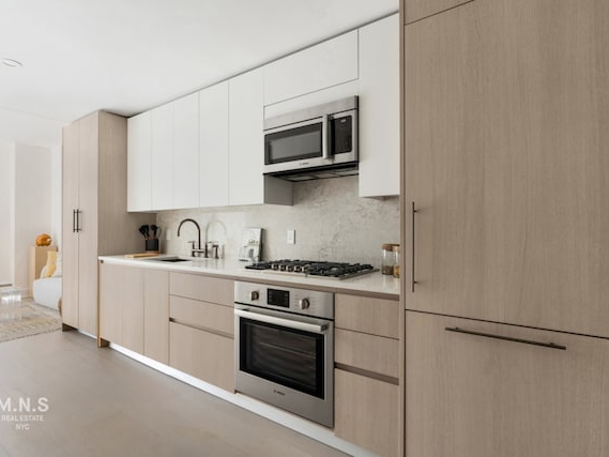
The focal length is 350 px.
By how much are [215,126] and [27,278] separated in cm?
534

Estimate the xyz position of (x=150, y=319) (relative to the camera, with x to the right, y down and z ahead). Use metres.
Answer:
(-1.28, 0.76, 2.93)

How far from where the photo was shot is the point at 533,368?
1.18m

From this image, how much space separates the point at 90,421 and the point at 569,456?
2.47 m

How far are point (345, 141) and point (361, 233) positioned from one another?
2.15 ft

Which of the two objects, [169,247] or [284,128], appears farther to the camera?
[169,247]

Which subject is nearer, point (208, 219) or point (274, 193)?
point (274, 193)

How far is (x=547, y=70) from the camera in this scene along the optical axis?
1142mm

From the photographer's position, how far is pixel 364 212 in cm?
239

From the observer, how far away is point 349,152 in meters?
2.07

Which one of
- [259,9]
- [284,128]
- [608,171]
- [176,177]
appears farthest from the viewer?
[176,177]

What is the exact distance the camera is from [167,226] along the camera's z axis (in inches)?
152

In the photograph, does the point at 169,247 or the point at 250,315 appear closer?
the point at 250,315

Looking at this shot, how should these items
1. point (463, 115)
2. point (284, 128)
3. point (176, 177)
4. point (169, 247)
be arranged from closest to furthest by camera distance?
point (463, 115) < point (284, 128) < point (176, 177) < point (169, 247)

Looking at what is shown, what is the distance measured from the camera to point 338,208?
8.26 feet

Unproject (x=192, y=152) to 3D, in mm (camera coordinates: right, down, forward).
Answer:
(-964, -653, 3028)

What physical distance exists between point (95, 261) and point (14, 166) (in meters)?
3.76

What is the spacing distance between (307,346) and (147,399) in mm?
1338

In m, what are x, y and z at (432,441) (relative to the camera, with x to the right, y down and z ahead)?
(0.51, 0.84, 1.37)

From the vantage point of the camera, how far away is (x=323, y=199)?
2.60 m

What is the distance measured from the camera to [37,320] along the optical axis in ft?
14.6

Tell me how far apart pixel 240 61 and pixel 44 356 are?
10.2ft

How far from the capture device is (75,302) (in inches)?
153
